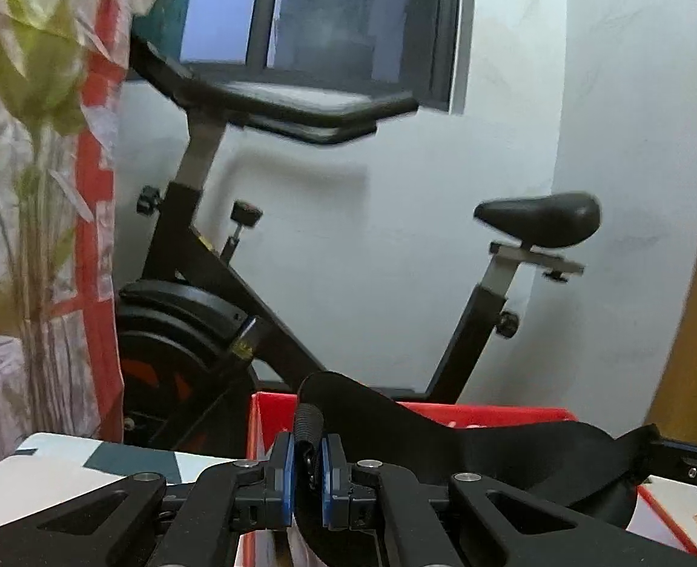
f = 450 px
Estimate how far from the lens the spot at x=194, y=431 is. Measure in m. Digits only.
0.812
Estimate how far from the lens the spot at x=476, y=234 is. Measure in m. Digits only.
1.099
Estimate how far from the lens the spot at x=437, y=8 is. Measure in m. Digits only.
1.099
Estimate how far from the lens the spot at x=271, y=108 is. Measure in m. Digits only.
0.522
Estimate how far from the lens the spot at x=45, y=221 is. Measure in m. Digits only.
0.425
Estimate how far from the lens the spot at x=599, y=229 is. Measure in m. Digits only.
0.870
